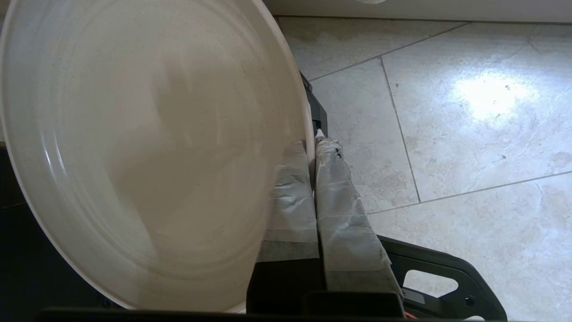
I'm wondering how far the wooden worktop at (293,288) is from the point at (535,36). Not found
